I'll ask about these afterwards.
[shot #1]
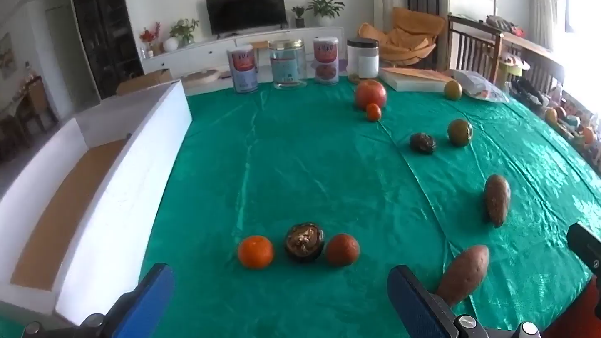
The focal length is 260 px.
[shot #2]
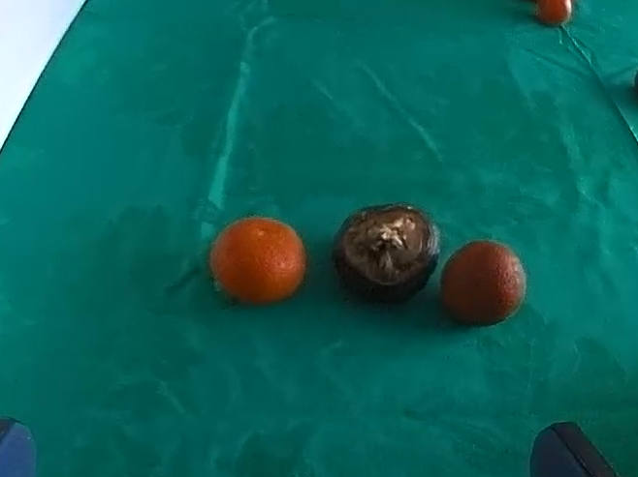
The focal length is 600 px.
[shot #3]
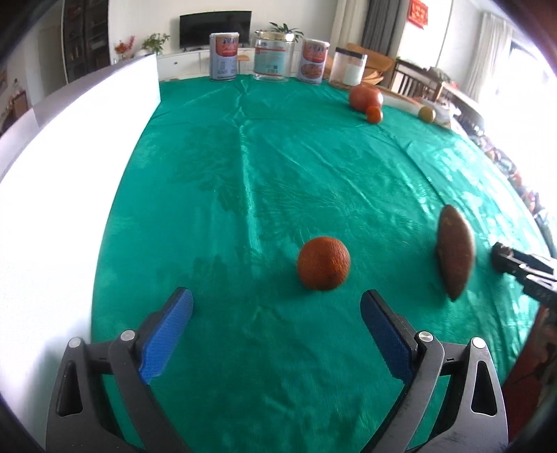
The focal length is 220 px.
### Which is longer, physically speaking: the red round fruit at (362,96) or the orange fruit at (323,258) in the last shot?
The red round fruit.

